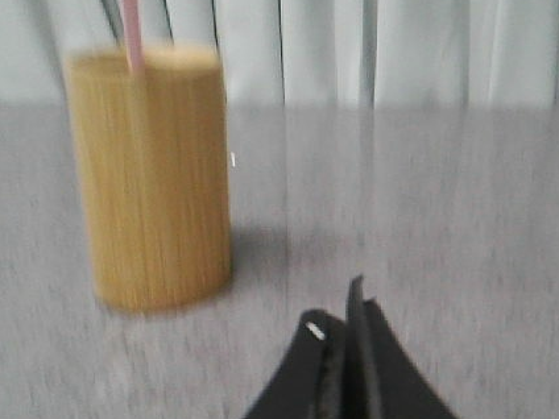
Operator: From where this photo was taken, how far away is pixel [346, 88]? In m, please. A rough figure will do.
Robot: approx. 0.77 m
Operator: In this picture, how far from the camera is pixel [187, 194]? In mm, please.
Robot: approx. 350 mm
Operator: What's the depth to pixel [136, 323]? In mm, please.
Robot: approx. 364 mm
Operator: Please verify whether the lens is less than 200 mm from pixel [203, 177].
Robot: no
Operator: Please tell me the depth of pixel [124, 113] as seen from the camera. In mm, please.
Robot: approx. 326 mm
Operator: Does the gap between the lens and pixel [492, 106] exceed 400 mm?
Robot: yes
